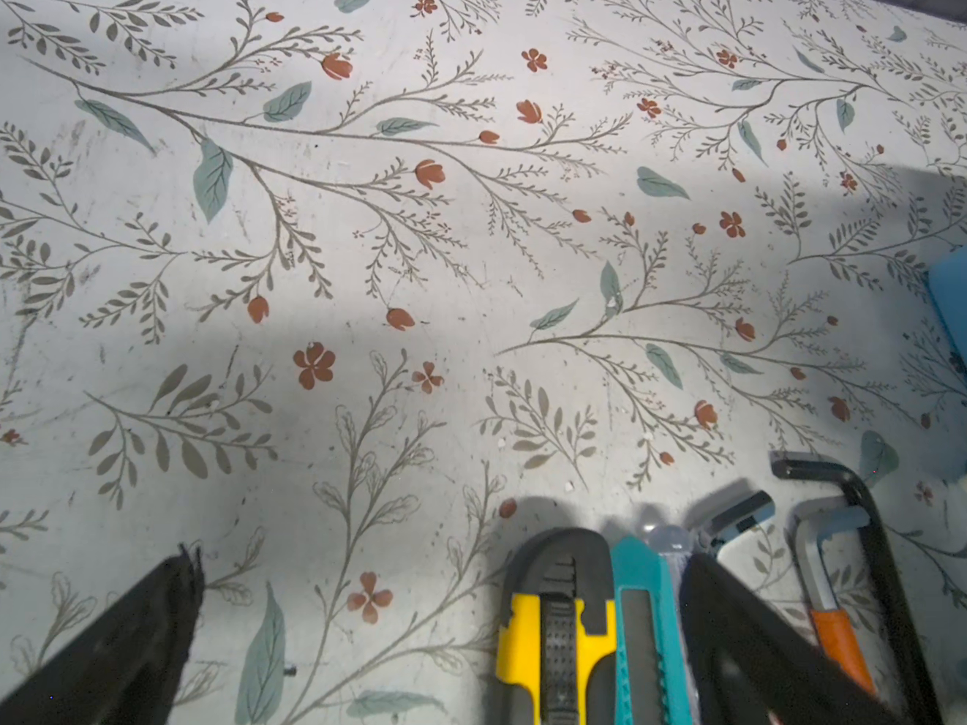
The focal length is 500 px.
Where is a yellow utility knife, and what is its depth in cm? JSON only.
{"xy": [554, 690], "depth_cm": 15.6}
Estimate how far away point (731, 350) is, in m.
0.242
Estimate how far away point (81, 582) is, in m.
0.153
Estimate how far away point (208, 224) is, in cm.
20.8
